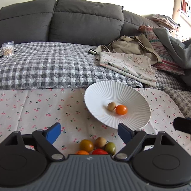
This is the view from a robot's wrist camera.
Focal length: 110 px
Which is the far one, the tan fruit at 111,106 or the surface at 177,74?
the surface at 177,74
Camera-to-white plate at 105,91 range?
about 386 mm
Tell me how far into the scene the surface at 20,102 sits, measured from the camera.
about 298 mm
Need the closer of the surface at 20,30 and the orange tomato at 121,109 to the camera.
the orange tomato at 121,109
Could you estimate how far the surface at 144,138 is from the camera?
about 81 mm
